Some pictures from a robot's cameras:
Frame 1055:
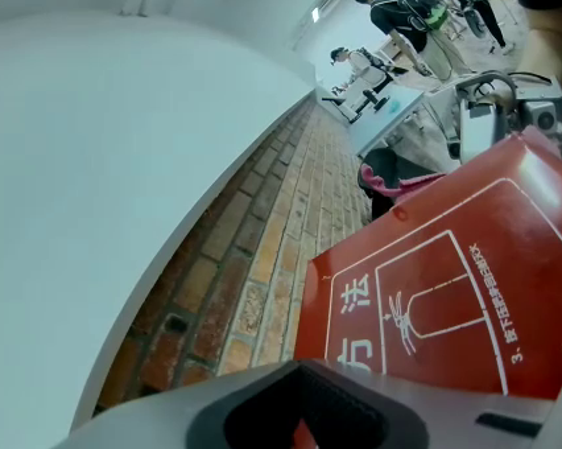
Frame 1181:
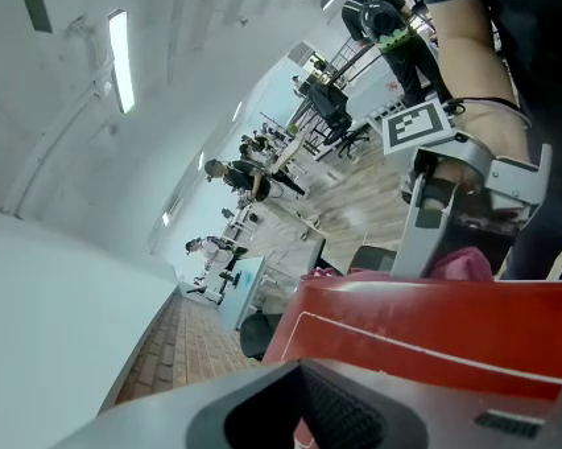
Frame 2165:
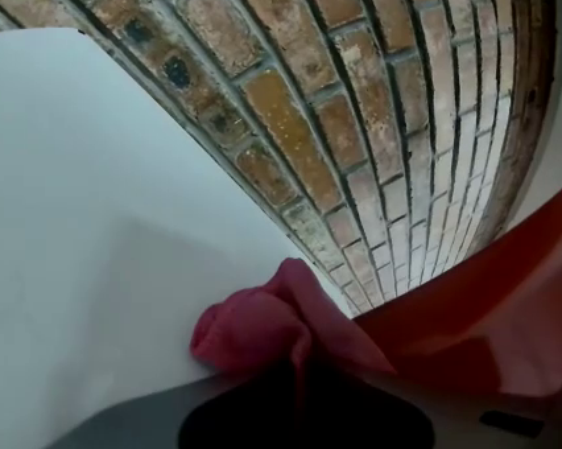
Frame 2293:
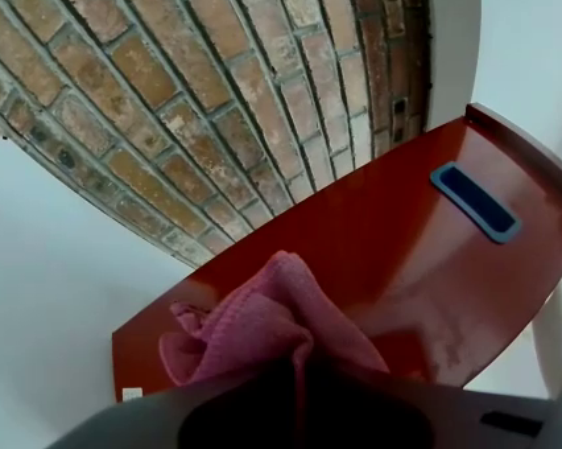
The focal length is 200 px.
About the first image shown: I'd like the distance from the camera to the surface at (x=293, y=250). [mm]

I'd say 537 mm.

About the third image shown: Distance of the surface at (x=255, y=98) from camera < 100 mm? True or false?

False.

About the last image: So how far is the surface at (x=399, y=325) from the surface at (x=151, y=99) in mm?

About 392 mm.

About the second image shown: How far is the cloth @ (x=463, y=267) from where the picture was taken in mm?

That's 110 mm.

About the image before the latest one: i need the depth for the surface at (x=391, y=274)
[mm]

596 mm from the camera.

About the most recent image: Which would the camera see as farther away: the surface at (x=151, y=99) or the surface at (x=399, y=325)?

Probably the surface at (x=151, y=99).

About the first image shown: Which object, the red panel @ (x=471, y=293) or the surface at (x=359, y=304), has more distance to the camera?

Probably the surface at (x=359, y=304).

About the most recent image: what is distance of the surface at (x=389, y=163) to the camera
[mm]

170 mm, roughly.

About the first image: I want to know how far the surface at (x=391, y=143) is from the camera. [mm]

I'd say 2276 mm.

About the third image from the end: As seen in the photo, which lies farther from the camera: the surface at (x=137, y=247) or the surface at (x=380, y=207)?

The surface at (x=137, y=247) is further.

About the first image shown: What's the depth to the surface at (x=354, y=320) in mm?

113 mm, roughly.

